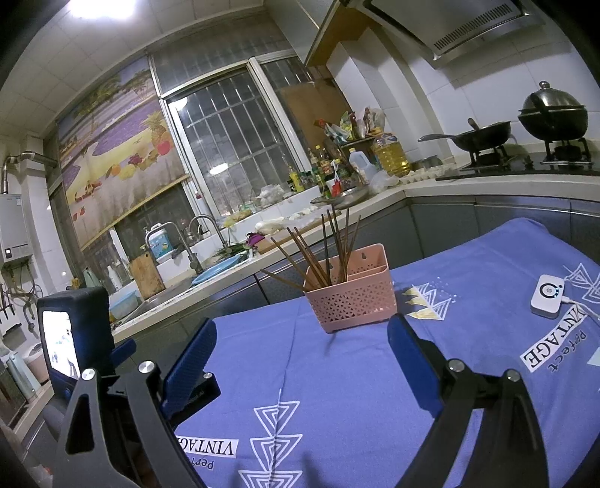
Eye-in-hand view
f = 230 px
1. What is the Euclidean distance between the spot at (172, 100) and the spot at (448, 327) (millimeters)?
Best guess: 1926 millimetres.
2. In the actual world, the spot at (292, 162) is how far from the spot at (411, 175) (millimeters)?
806 millimetres or so.
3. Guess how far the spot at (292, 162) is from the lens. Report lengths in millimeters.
Around 1480 millimetres.
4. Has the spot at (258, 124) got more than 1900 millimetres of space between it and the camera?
no
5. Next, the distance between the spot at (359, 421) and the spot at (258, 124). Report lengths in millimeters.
I get 1740 millimetres.
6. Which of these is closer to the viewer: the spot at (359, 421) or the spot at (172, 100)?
The spot at (359, 421) is closer to the camera.
